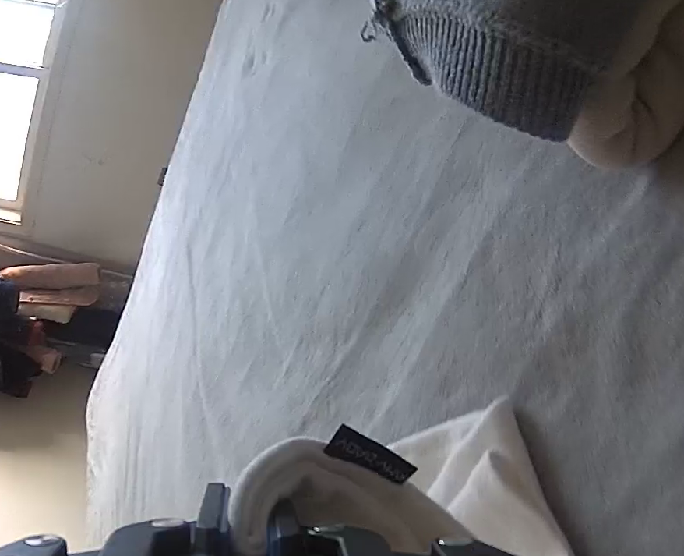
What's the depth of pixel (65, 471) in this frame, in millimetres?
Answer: Depth: 2201 mm.
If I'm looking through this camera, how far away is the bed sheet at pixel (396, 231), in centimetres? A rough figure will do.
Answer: The bed sheet at pixel (396, 231) sits about 35 cm away.
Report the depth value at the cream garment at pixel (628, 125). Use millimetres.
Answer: Close to 187 mm.
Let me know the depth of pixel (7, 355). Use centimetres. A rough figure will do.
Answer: Estimated at 222 cm.
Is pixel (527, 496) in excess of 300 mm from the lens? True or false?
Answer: False
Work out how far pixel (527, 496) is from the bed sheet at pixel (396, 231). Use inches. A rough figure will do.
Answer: Around 7 in, point to point.
